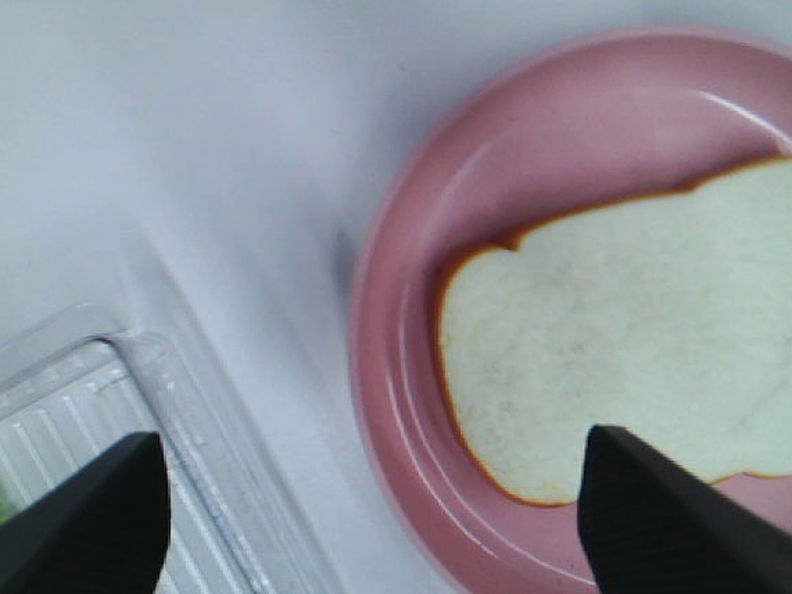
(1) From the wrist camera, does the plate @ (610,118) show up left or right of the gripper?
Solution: Right.
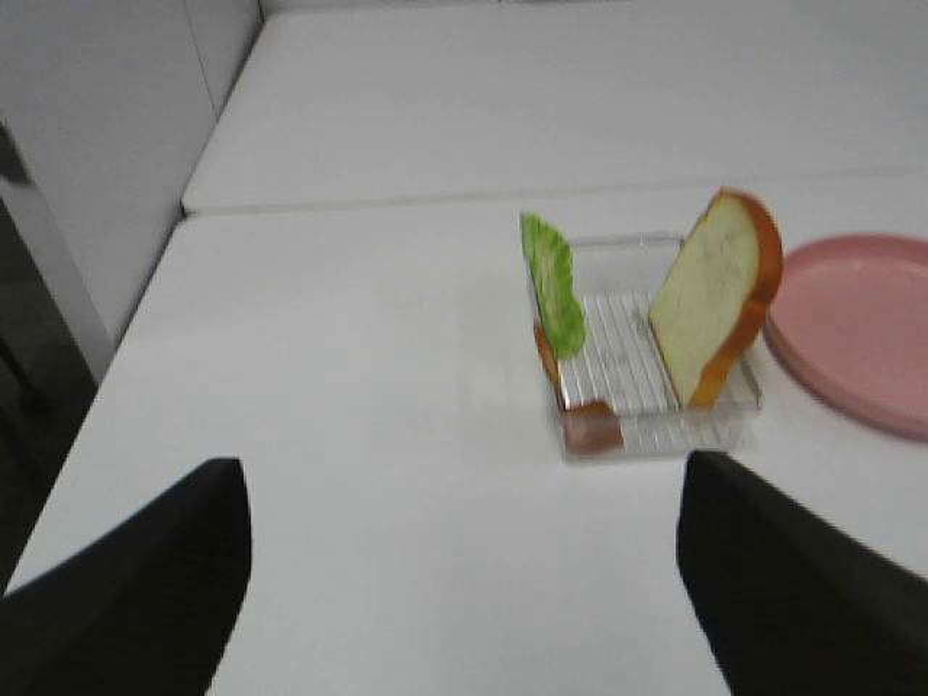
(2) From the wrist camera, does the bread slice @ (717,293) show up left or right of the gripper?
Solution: Right.
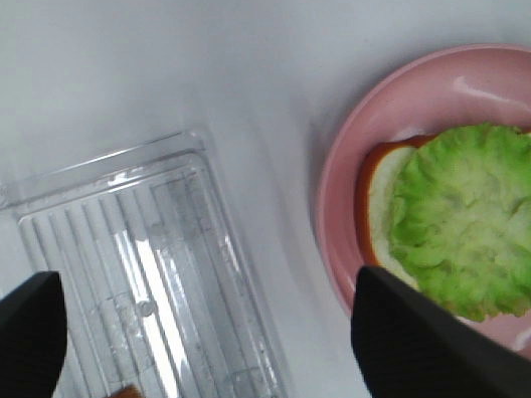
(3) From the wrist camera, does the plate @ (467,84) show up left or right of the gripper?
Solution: Right.
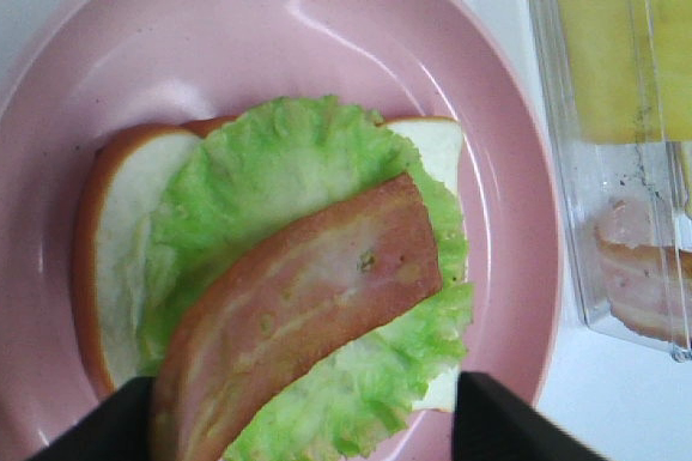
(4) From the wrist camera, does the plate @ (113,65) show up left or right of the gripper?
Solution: Left.
